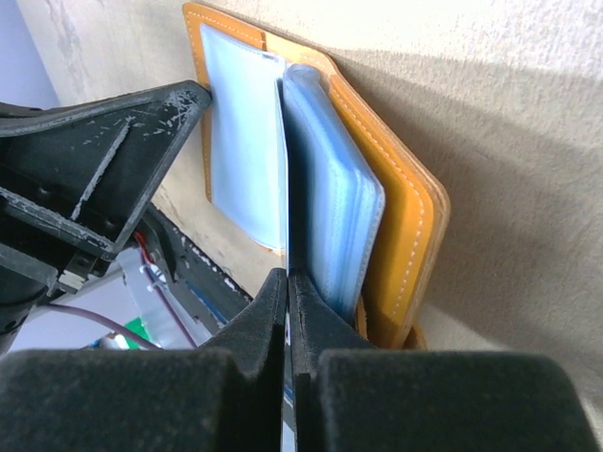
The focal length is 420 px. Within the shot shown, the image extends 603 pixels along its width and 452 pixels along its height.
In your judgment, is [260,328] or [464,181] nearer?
[260,328]

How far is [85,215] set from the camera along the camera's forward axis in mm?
180

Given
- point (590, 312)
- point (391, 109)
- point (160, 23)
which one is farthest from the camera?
point (160, 23)

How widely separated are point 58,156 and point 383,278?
149 millimetres

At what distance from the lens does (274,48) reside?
142 millimetres

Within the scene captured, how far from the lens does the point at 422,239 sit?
0.308ft

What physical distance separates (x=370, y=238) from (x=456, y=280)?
0.042m

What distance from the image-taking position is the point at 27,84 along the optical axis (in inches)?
22.94

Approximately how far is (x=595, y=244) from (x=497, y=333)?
4.4 cm

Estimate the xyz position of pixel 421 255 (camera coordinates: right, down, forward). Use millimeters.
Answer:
(27, 7, 95)

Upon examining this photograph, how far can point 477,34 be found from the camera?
0.090 meters

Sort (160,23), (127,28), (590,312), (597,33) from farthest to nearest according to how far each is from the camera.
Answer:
1. (127,28)
2. (160,23)
3. (590,312)
4. (597,33)

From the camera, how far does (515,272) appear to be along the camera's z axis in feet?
0.355

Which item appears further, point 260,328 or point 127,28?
point 127,28

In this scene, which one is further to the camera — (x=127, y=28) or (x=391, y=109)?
(x=127, y=28)

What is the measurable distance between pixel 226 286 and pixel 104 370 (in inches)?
10.97

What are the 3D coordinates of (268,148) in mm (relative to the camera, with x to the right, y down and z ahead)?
(-13, -31, 168)

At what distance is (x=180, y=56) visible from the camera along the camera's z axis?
207mm

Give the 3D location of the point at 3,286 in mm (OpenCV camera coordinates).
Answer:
(-136, 28, 184)

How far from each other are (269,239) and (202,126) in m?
0.069

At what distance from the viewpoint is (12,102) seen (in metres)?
0.581

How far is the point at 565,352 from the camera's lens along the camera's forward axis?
107 mm

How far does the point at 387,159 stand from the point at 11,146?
0.518ft
